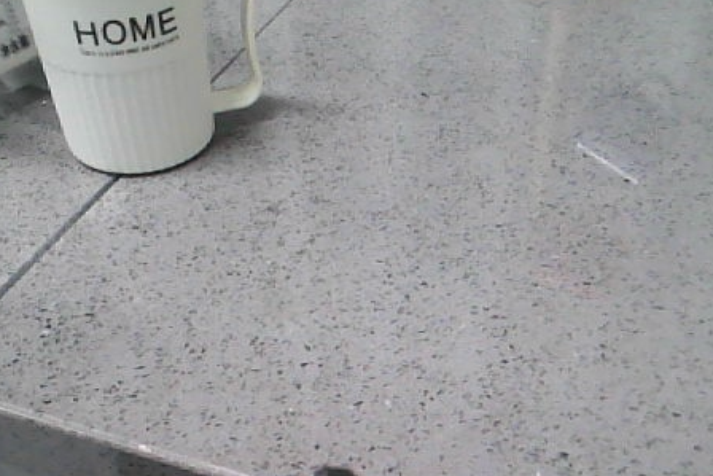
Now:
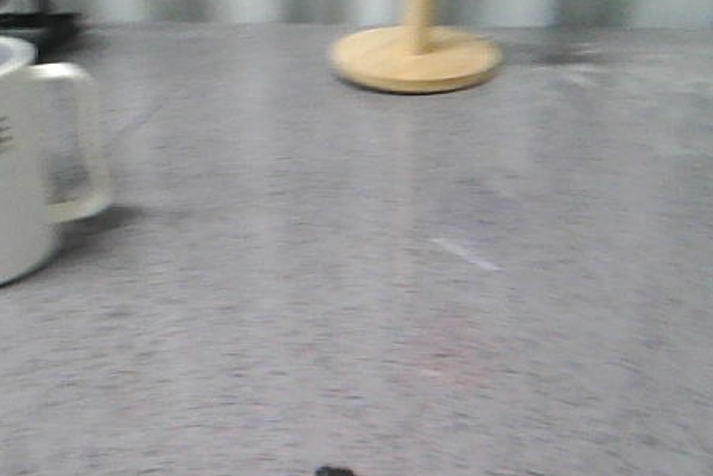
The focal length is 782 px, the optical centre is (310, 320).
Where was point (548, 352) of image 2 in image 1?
[694, 289]
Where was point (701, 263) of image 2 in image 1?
out of view
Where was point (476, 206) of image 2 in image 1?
[633, 124]
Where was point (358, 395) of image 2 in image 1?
[501, 313]
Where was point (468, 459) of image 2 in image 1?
[604, 387]
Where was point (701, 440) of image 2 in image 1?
out of view
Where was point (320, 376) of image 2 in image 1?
[464, 290]
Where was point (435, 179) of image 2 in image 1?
[592, 90]
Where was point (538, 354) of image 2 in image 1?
[684, 290]
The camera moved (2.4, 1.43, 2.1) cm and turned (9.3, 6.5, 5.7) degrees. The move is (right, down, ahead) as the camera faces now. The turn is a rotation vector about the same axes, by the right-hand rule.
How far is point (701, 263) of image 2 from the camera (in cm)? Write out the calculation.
In image 1: out of view, so can't triangulate
Depth ≈ 36.3 cm
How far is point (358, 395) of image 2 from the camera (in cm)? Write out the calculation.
In image 1: (501, 313)
Lens distortion: small
With the camera's turn undone = (501, 313) rotated by (-9.3, -6.5, -5.7) degrees = (415, 425)
Shift in x = 415 - 358 = 57 px
Pixels from centre = 415 - 310 = 105 px
Depth = (focal length × move right - pixels from centre × move ahead) / shift = (782 × 2.4 - 105 × 2.1) / 57 = (1876.8 - 220.5) / 57 = 1656.3 / 57 = 29.1 cm
